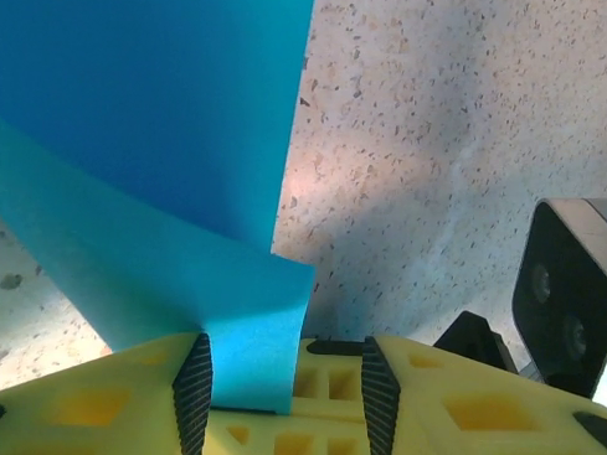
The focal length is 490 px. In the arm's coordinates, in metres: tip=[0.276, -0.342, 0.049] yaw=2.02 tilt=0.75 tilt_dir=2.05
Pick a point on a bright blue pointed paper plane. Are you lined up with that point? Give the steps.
Bright blue pointed paper plane: pixel (97, 48)
Where the gripper would land if lowered vertically: (244, 321)
Offset right in the image: about -0.014 m
Offset up in the image: about 0.056 m
Image right, in the arm's axes = (cos(yaw), sin(yaw)) = (cos(2.02), sin(2.02)) = (-0.434, 0.901)
Image up, in the arm's axes = (-sin(yaw), cos(yaw)) = (-0.901, -0.434)
Move = offset right * image right + offset up * image up = -0.014 * (-0.434, 0.901) + 0.056 * (-0.901, -0.434) = (-0.044, -0.037) m
New position = tip + move = (0.276, -0.342) + (-0.044, -0.037) = (0.232, -0.379) m
Length of the move = sqrt((-0.044)^2 + (-0.037)^2) = 0.057 m
Lined up (within 0.02 m)? 0.057 >= 0.02, so no
